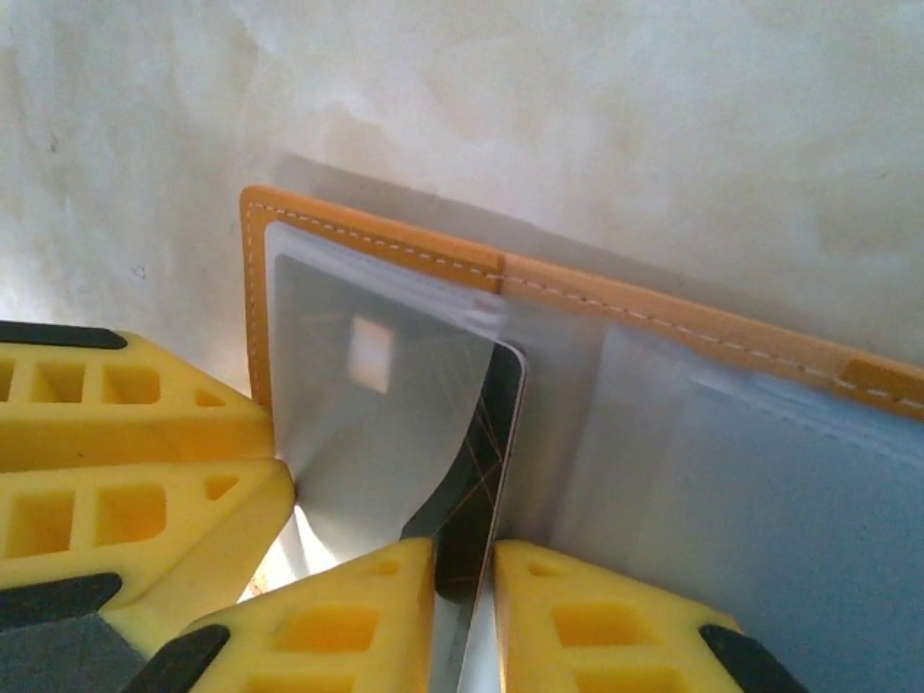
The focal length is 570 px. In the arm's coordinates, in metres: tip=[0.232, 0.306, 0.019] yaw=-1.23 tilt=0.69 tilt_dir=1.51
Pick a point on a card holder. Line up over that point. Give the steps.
Card holder: pixel (724, 458)
Where the gripper would land: (466, 567)
Error right in the image ≈ 0.036 m
Error up in the image ≈ 0.027 m
Image right, in the arm's axes = (cos(yaw), sin(yaw)) = (cos(-1.23), sin(-1.23)) = (0.334, -0.942)
Image up, in the arm's axes = (-sin(yaw), cos(yaw)) = (0.942, 0.334)
Move = error right × image right + error up × image up = 0.036 × (0.334, -0.942) + 0.027 × (0.942, 0.334) = (0.037, -0.025) m
Target = tip + move = (0.232, 0.306) + (0.037, -0.025) = (0.269, 0.281) m
Length of the move = √(0.037² + (-0.025)²) = 0.045 m
Lined up already (within 0.02 m)? 0.045 ≥ 0.02, so no
